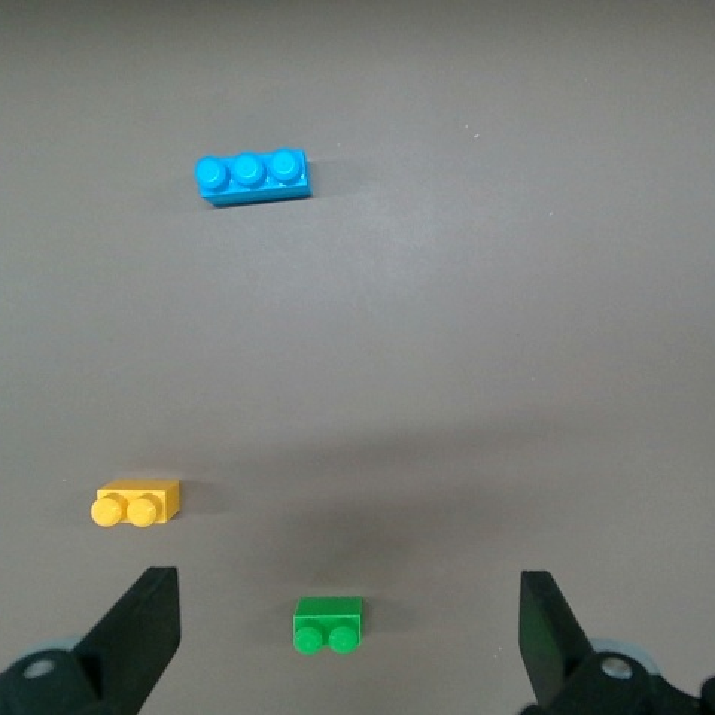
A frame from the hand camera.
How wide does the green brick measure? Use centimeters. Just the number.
6.4
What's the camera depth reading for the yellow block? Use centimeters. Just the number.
50.7
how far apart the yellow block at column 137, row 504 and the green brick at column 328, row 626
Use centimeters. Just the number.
20.5
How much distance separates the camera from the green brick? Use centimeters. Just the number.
52.9
